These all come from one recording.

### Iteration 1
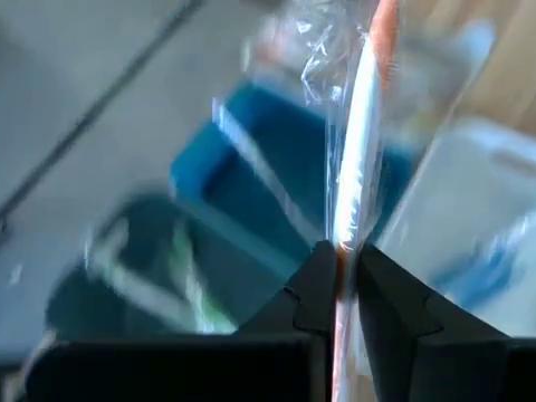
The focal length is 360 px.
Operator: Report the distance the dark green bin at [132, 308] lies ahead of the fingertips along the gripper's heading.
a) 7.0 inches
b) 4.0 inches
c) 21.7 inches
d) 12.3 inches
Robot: a
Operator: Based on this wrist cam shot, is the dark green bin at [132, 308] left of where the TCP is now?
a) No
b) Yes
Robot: b
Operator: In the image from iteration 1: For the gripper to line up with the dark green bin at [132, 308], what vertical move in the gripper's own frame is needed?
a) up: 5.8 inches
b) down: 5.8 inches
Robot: b

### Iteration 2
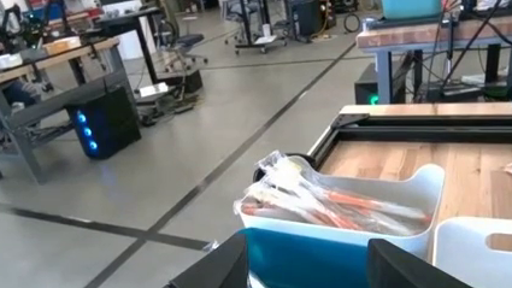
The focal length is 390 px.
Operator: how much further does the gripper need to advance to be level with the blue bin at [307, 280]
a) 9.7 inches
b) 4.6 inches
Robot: a

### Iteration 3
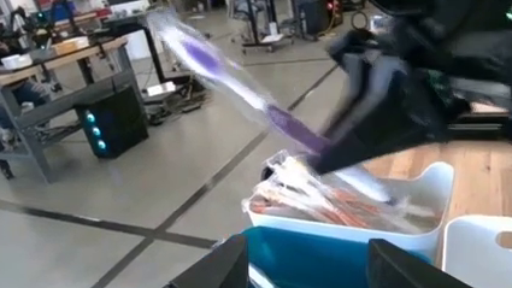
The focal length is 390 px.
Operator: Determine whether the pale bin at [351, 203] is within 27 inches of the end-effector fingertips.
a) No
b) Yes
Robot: b
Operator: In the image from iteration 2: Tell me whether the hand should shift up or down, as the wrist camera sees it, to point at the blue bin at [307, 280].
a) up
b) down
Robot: b
